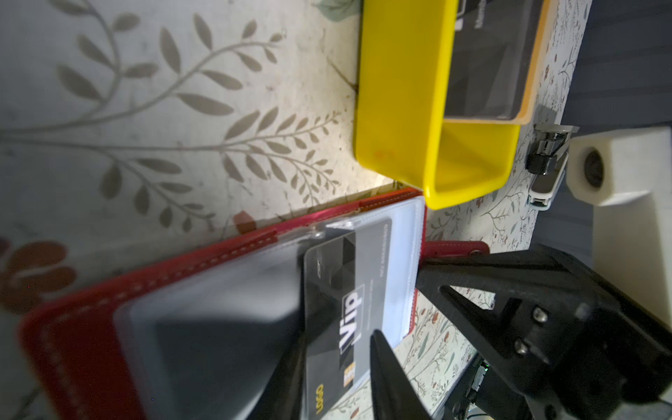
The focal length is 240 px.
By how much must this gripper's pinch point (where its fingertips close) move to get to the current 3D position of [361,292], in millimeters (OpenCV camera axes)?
(12, -15, 12)

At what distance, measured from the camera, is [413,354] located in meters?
0.200

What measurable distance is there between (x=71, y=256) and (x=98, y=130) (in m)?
0.027

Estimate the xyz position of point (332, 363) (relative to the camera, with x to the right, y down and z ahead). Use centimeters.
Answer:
(-0.1, 6.4, 10.5)

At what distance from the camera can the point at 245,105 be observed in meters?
0.071

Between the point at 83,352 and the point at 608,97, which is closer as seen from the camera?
the point at 83,352

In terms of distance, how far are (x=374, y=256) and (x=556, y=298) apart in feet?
0.277

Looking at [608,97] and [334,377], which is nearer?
[334,377]

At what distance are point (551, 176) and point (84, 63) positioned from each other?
50.1 cm

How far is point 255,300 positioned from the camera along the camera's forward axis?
0.252 feet

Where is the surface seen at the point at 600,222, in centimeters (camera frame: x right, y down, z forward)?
(14.1, 0.6, 12.4)

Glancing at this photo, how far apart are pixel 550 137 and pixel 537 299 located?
327mm

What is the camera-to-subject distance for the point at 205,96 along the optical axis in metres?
0.063

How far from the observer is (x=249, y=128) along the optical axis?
7.3 centimetres

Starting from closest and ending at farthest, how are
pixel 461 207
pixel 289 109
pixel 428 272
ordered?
pixel 289 109 < pixel 428 272 < pixel 461 207

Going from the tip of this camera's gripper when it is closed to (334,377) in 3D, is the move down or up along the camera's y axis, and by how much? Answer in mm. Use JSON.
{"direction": "down", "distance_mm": 21}

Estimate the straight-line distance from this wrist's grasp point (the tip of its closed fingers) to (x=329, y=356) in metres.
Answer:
0.012

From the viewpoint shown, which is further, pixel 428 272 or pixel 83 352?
pixel 428 272

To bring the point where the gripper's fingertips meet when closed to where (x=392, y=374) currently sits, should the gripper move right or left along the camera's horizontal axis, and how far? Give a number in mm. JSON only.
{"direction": "right", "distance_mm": 17}

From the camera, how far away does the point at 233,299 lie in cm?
7.2

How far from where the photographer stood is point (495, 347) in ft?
0.414

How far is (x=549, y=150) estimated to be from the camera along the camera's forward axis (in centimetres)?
30.8

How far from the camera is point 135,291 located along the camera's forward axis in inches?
2.27

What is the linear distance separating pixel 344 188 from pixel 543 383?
5.18 inches

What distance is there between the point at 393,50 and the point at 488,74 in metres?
0.038

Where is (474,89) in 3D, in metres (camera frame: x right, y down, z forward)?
(0.052, -0.042, 0.087)

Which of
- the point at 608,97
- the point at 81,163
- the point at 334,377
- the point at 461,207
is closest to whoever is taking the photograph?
the point at 81,163
